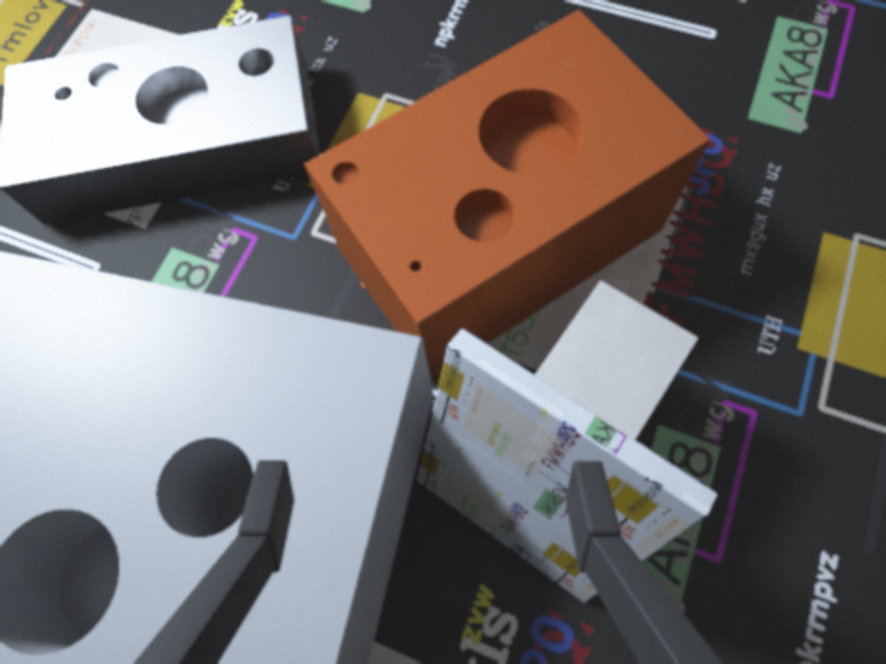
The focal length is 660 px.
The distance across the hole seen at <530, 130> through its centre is 42mm.
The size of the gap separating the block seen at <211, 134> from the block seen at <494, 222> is 44mm.
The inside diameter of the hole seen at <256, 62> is 18mm.
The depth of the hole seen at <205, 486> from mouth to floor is 56mm.
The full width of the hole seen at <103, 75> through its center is 17mm.
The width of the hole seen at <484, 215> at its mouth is 23mm.
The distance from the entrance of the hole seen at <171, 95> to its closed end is 16mm.
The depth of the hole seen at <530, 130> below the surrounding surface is 17mm.
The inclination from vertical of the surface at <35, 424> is 90 degrees.
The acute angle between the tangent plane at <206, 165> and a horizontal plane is 90 degrees.
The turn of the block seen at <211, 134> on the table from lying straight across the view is 11 degrees.
